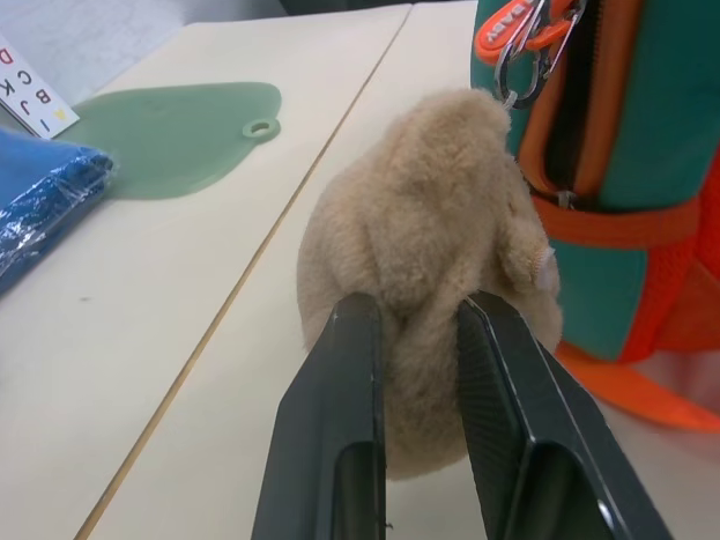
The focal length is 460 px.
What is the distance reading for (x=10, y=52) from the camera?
43.8 cm

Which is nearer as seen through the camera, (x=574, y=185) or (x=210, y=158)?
(x=574, y=185)

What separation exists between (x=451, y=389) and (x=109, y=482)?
0.20m

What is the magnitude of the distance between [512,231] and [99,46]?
25.49 inches

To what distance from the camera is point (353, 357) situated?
69 mm

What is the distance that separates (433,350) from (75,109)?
61.0cm

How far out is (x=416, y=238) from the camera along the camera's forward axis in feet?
0.29

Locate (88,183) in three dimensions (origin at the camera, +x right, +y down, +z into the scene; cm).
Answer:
(-21.7, -6.9, 36.2)

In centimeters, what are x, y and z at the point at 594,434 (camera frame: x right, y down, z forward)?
(3.1, 2.2, 6.0)

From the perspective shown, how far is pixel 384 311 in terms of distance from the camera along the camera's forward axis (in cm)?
9.0

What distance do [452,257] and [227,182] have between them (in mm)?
324

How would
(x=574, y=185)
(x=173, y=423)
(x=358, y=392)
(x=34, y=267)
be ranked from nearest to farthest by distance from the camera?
1. (x=358, y=392)
2. (x=574, y=185)
3. (x=173, y=423)
4. (x=34, y=267)

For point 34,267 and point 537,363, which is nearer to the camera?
point 537,363

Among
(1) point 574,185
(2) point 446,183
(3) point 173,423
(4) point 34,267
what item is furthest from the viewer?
(4) point 34,267

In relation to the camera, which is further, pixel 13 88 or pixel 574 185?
pixel 13 88

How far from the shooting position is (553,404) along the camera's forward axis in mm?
63

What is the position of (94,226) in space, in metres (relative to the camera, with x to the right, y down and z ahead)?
(-0.213, -0.035, 0.364)

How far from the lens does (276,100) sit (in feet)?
1.52

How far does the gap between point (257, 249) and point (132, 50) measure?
0.47 meters

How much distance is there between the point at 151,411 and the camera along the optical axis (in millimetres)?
238

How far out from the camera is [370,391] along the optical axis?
0.211 feet

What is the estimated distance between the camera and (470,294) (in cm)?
8.8

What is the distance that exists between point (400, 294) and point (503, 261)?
2.4 centimetres
